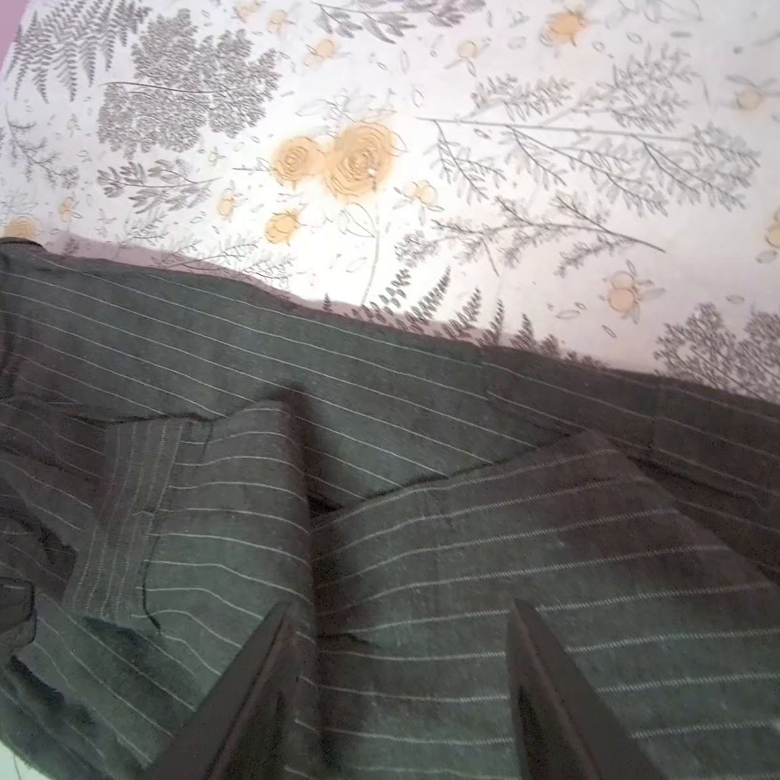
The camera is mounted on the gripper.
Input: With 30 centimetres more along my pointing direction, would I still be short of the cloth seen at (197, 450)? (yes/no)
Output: No.
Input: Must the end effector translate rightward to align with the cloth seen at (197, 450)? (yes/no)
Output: No.
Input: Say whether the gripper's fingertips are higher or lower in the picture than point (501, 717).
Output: Higher.
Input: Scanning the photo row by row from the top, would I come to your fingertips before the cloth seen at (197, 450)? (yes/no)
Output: No.
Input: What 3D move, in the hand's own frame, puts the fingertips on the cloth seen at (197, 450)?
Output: Left: 10.8 centimetres; down: 5.1 centimetres; forward: 13.5 centimetres.
